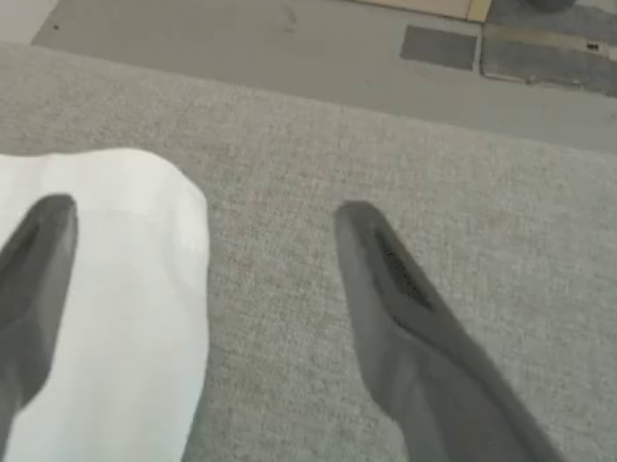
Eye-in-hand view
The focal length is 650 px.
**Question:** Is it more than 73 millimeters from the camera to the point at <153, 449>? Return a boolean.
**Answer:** True

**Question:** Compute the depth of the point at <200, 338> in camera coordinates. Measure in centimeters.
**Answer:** 14.4 centimeters

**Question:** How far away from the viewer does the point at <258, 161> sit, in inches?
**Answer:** 6.9 inches

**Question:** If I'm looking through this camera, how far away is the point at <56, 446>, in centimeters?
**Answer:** 13.1 centimeters

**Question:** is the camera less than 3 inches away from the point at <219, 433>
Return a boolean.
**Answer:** False

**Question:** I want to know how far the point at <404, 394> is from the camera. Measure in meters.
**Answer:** 0.087 meters

